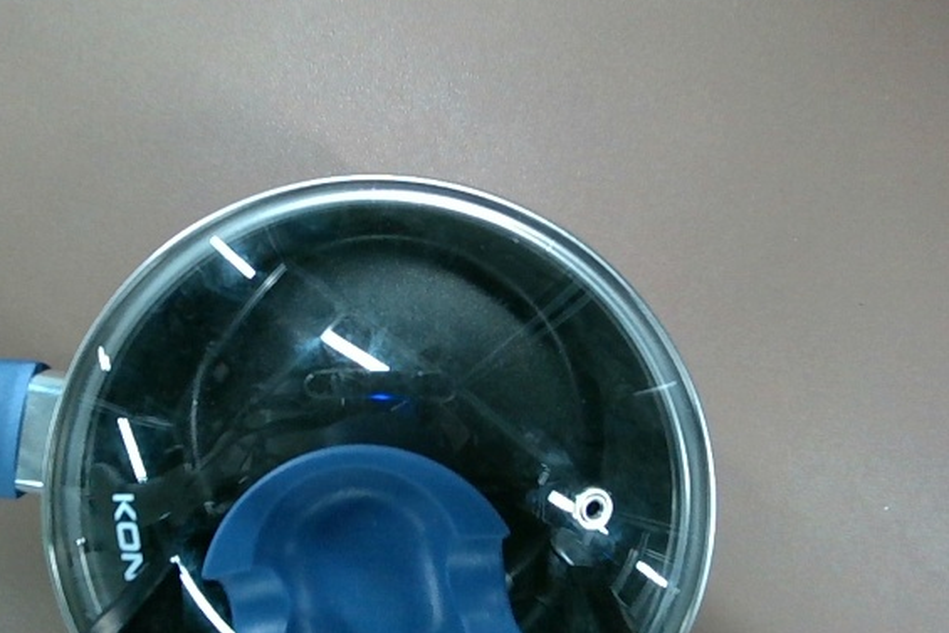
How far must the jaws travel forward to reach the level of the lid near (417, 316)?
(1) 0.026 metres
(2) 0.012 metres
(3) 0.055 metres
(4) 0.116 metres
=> 1
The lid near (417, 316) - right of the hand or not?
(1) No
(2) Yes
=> 2
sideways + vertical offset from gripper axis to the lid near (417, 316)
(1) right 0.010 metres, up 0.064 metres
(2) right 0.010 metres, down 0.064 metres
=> 1
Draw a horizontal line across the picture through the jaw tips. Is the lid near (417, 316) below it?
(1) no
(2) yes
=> 1
